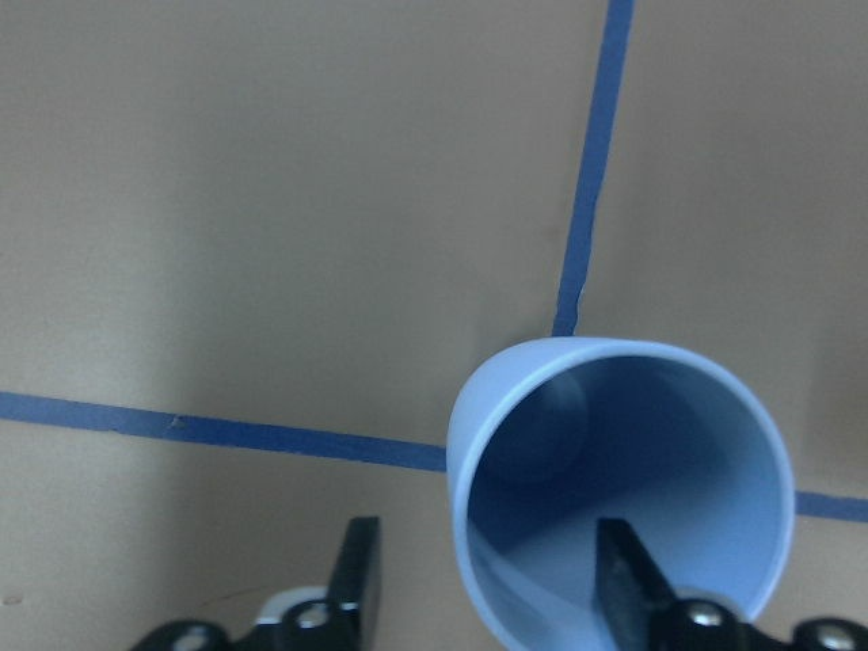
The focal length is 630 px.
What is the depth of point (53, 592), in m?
0.23
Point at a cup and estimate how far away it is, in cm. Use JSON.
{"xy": [577, 430], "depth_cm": 24.6}
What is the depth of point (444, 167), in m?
0.24
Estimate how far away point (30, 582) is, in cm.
23.3
